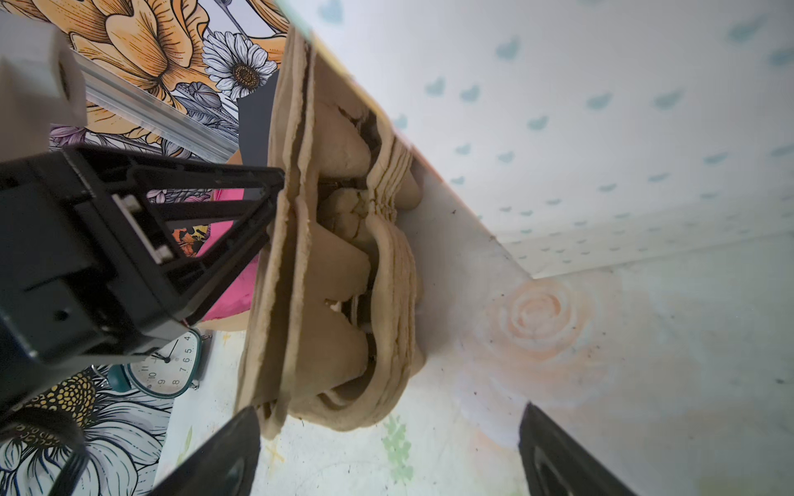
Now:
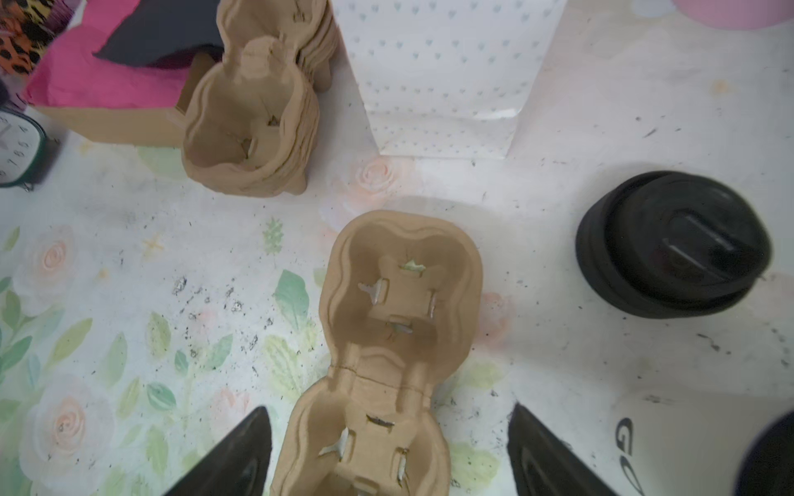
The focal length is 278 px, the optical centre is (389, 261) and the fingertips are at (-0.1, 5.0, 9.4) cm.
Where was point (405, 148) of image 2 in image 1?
[587, 261]
